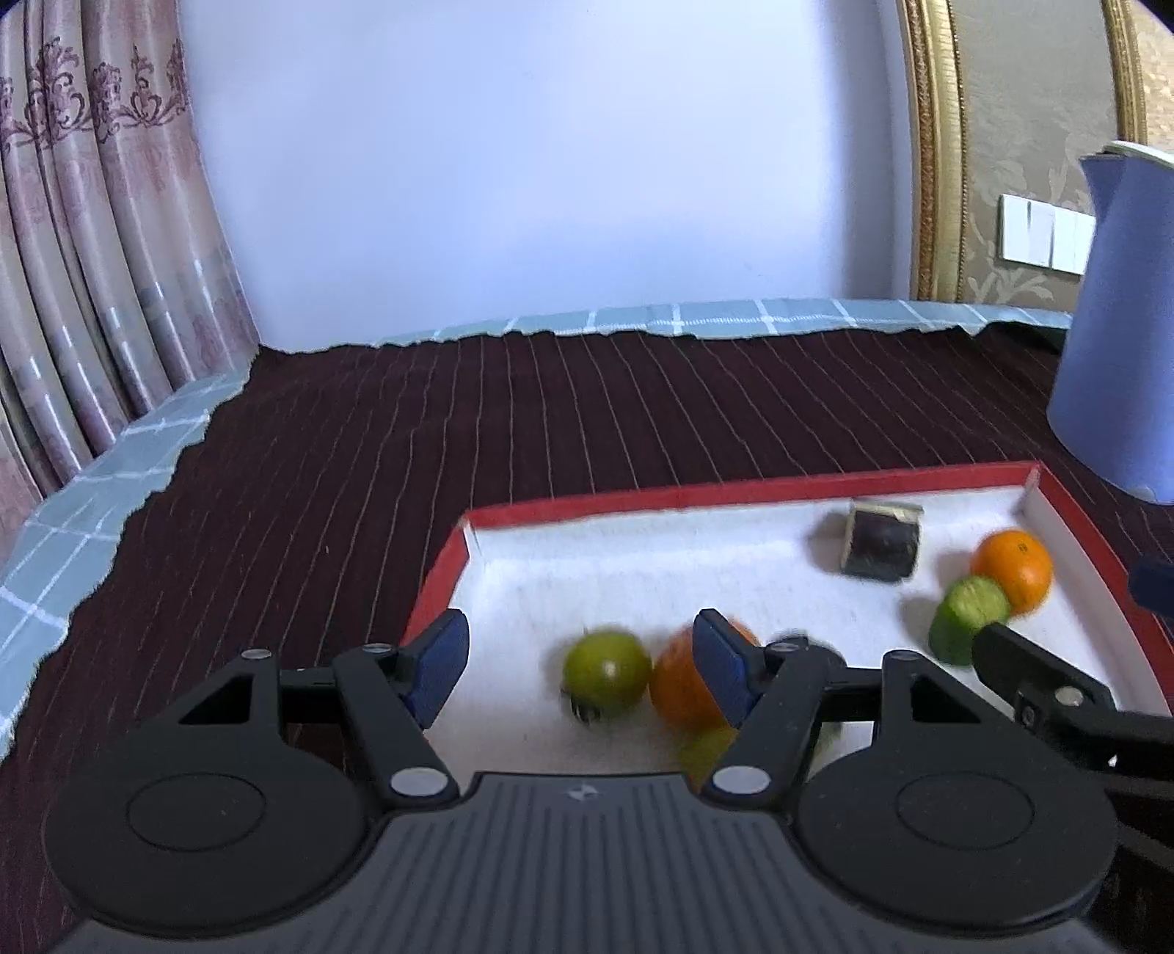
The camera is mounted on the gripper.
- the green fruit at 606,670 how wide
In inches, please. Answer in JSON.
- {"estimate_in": 1.3}
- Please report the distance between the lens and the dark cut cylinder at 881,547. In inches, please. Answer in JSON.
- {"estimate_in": 8.4}
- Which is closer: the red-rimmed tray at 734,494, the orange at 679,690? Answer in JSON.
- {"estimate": "orange"}
